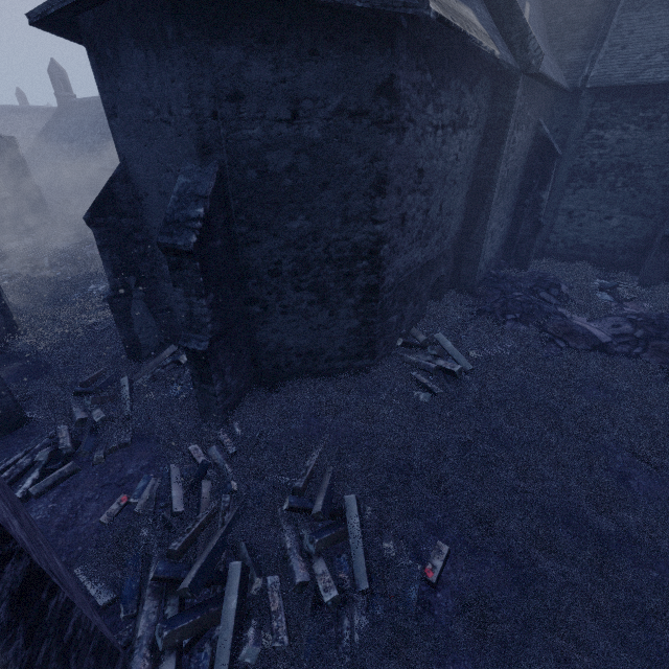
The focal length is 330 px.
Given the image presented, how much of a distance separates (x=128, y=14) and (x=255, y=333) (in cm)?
558

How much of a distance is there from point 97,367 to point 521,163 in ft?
50.0

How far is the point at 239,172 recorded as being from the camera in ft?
18.9

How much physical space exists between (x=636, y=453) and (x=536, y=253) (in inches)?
469

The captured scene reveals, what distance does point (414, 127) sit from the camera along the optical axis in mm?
6574

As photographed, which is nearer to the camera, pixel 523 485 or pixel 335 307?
pixel 523 485

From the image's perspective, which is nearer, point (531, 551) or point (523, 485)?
point (531, 551)

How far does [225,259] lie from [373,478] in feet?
15.7

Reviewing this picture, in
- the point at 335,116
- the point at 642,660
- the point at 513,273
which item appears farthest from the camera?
the point at 513,273

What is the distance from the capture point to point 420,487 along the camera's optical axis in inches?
227

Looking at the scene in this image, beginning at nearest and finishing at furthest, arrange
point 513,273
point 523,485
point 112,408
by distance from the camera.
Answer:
point 523,485
point 112,408
point 513,273

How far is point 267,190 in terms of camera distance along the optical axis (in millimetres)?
5984

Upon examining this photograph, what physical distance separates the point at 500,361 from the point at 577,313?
4.81 metres

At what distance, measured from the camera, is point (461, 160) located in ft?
30.1

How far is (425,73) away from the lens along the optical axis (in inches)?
249

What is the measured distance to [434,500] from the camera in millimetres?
5523

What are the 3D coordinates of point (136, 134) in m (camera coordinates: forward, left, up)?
(6.34, 3.75, 3.79)

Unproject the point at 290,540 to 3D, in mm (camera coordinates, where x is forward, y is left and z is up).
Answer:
(4973, 660, -3069)

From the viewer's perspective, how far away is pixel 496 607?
449 cm

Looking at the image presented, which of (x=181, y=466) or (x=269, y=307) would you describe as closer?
(x=181, y=466)

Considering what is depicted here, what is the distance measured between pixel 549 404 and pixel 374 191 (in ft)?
19.9

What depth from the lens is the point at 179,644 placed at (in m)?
4.00

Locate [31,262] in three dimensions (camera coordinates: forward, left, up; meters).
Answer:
(15.41, 13.94, 3.30)
